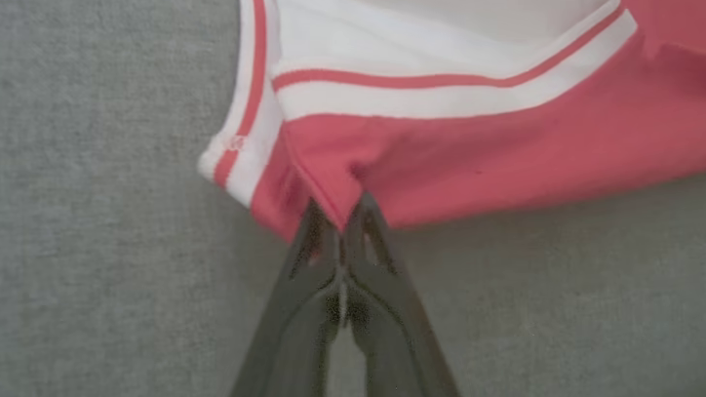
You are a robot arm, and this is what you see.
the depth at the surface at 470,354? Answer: about 16.1 cm
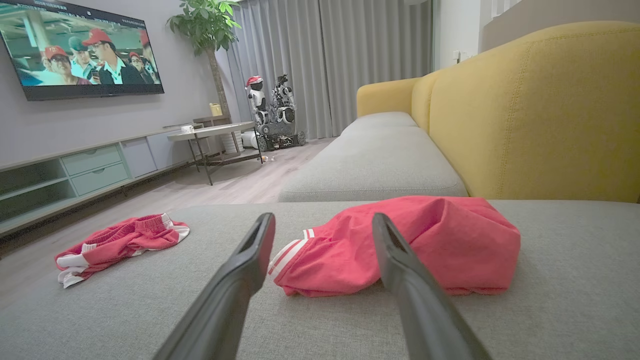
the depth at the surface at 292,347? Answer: about 22.9 cm
